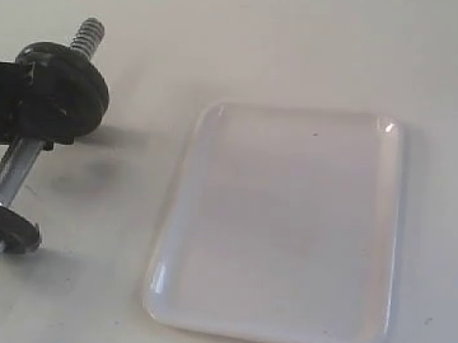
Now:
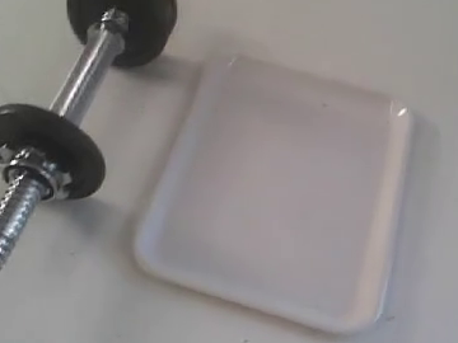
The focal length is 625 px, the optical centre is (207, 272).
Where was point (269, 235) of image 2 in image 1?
[271, 271]
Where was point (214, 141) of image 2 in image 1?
[208, 189]
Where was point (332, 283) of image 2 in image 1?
[338, 308]
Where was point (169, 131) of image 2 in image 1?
[165, 186]
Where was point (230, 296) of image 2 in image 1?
[242, 334]
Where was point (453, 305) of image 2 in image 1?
out of view
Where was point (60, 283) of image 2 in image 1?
out of view
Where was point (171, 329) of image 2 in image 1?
out of view
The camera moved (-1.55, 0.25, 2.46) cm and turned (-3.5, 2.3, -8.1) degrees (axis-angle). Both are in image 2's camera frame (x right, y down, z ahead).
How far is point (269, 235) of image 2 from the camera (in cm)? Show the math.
Same point in image 1: (271, 271)
Lens distortion: small
Without the rotation = (271, 271) rotated by (3.5, -2.3, 8.1) degrees = (248, 240)
Shift in x = 248 − 269 = -21 px
Pixels from centre = 248 − 207 = 41 px
Depth = (focal length × move right − pixels from centre × move ahead) ÷ shift = (625 × (-1.55) − 41 × 2.46) ÷ (-21) = (-968.75 − 100.86) ÷ (-21) = -1069.61 ÷ (-21) = 50.9 cm
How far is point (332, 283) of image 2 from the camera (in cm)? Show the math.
Same point in image 1: (338, 308)
Lens distortion: small
Without the rotation = (338, 308) rotated by (3.5, -2.3, 8.1) degrees = (308, 286)
Shift in x = 308 − 332 = -24 px
Pixels from centre = 308 − 207 = 101 px
Depth = (focal length × move right − pixels from centre × move ahead) ÷ shift = (625 × (-1.55) − 101 × 2.46) ÷ (-24) = (-968.75 − 248.46) ÷ (-24) = -1217.21 ÷ (-24) = 50.7 cm
